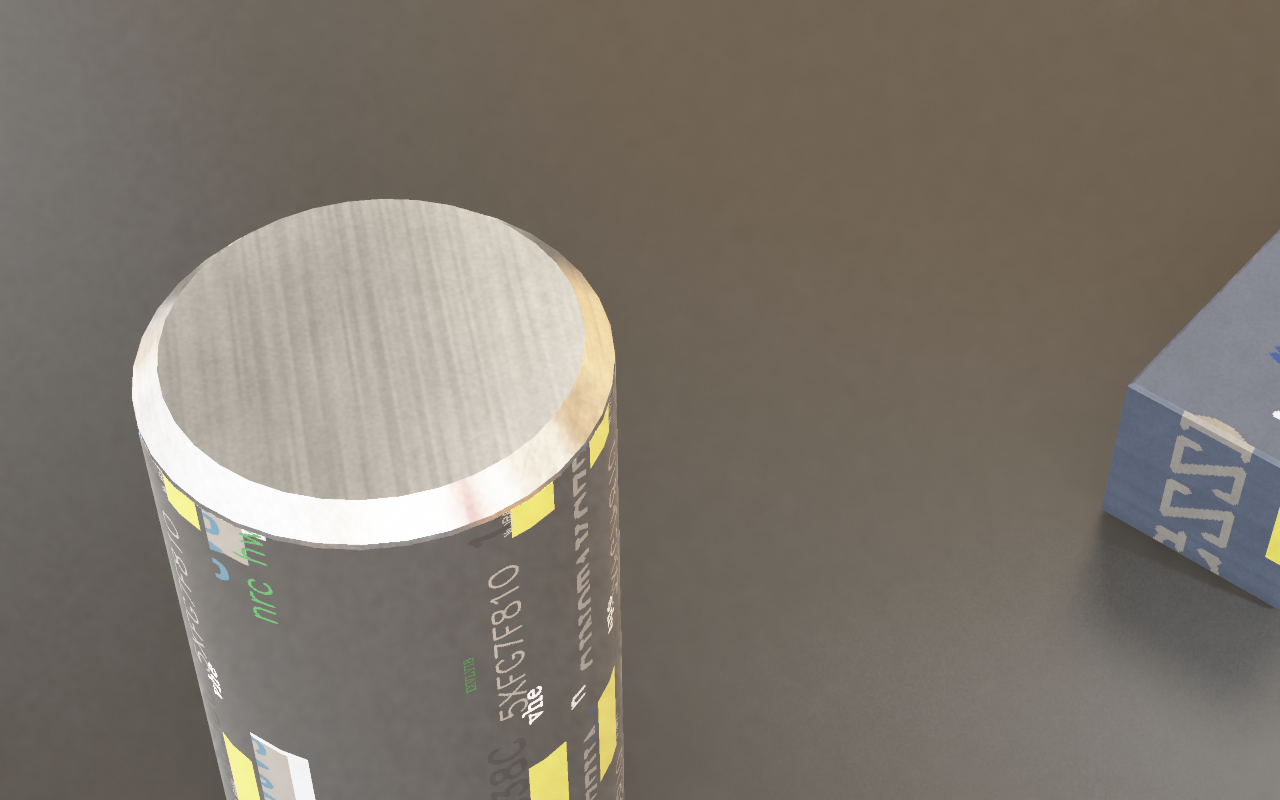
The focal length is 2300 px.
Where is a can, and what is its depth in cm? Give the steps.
Position in the image: (393, 507)
Opposite edges: (156, 506), (618, 497)
Size in the image = sqrt((618 - 156)^2 + (506 - 497)^2) = 462 px
True size ≈ 6.4 cm
Distance from the camera = focal length * true size / size in the image = 2300 * 6.4 / 462 = 31.9 cm
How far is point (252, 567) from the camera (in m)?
0.302
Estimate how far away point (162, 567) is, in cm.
44.4
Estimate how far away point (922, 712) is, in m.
0.419
